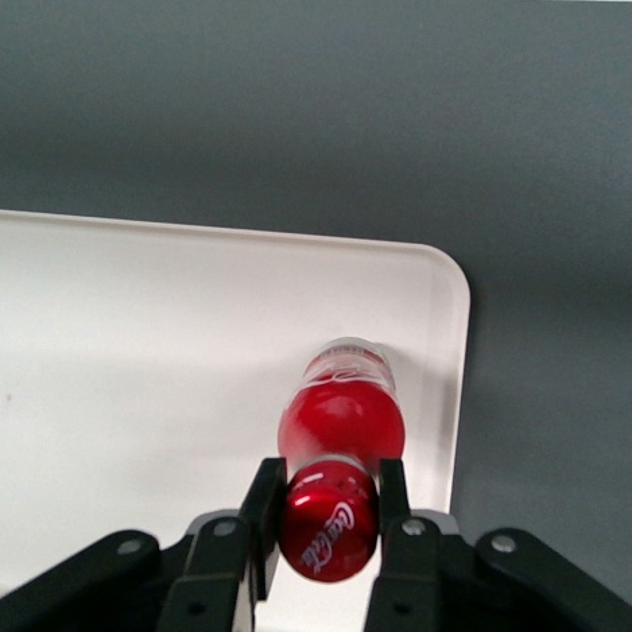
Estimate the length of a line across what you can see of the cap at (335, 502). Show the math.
Actual span ≈ 3.0 cm
Edges: (317, 579), (345, 460)
Apparent span = sqrt((345 - 317)^2 + (579 - 460)^2) = 122 px
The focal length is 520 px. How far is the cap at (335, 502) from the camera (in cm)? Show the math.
Distance from the camera = focal length * actual span / apparent span = 520 * 3.0 / 122 = 12.8 cm
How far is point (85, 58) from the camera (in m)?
0.358
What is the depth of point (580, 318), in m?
0.326
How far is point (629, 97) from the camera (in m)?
0.325
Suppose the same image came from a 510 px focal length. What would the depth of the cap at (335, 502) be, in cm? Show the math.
Distance from the camera = focal length * actual span / apparent span = 510 * 3.0 / 122 = 12.5 cm
